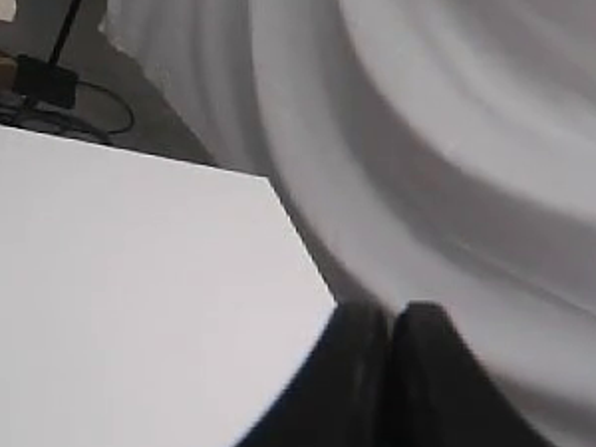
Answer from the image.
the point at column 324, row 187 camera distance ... 71.5 in
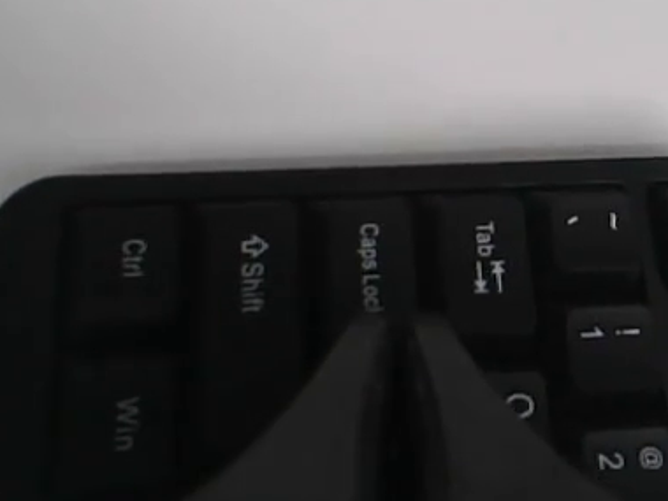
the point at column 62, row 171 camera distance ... 6.3 in
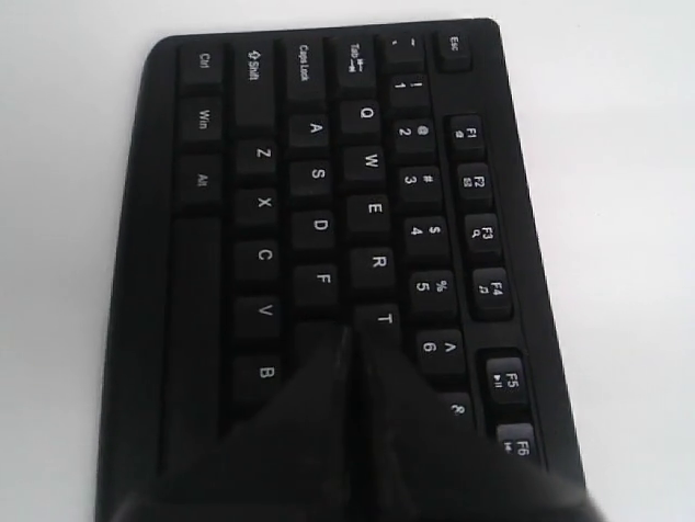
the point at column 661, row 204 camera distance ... 8.3 in
